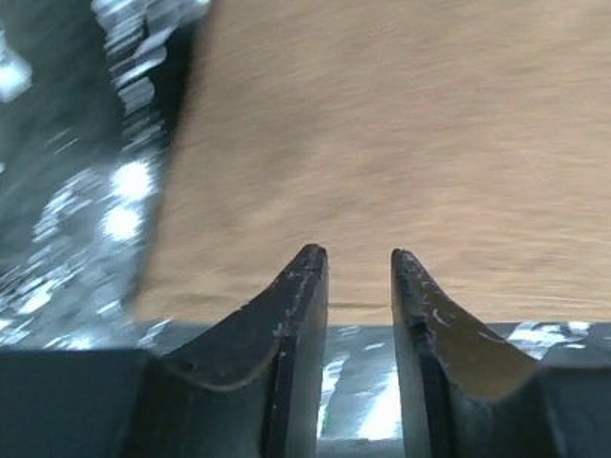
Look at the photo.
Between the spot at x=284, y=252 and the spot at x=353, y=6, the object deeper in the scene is the spot at x=284, y=252.
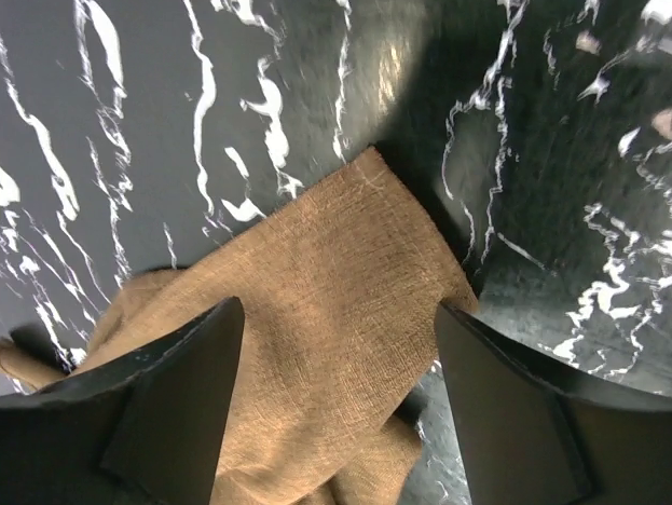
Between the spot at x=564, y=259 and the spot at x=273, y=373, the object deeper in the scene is the spot at x=273, y=373.
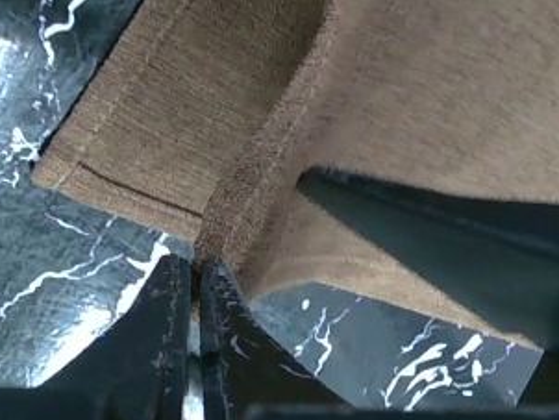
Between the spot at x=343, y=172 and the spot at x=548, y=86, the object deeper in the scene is the spot at x=548, y=86.
